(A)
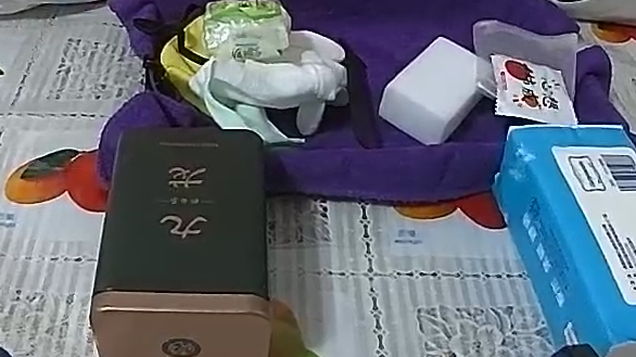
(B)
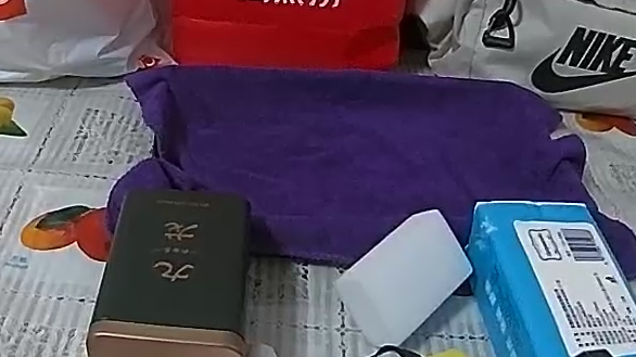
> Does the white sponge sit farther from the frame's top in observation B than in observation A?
Yes
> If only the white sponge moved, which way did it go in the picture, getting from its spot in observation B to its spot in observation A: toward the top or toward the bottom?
Toward the top
